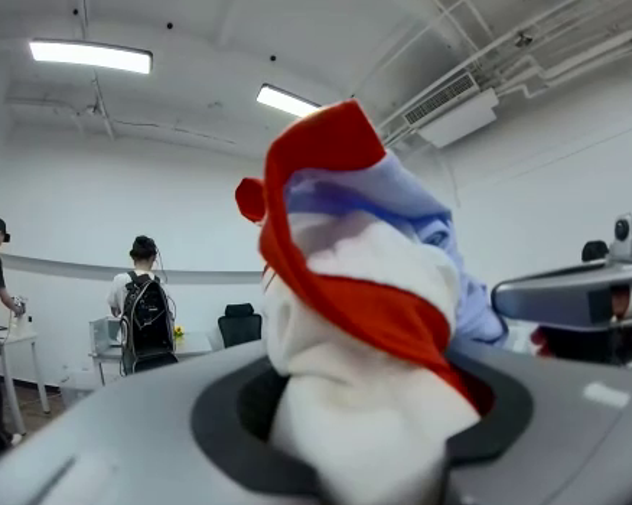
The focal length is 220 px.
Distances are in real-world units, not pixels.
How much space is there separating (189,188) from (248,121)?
109.8 centimetres

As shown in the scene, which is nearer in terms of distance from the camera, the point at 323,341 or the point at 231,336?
the point at 323,341

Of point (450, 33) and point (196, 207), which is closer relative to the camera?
point (450, 33)

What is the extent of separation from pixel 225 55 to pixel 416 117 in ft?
6.707

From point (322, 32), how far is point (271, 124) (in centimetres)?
132.4

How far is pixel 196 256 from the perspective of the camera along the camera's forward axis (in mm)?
2482

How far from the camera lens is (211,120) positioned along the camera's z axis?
227.9 centimetres

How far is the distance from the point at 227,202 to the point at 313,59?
1.951 meters

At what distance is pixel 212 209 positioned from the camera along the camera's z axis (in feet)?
8.583

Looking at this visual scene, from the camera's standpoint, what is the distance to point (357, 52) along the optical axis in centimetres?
159.3

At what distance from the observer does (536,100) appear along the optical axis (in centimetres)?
125.2

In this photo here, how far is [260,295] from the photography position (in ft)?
9.293

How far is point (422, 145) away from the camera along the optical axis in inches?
102.95

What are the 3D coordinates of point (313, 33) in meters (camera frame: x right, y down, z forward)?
(-0.113, -1.964, 1.414)

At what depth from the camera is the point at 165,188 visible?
92.18 inches

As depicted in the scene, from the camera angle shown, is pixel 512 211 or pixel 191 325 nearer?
pixel 512 211

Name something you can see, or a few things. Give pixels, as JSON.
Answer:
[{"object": "laundry", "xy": [354, 287]}]

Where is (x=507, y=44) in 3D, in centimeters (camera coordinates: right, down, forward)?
(184.8, -208.8, 103.9)
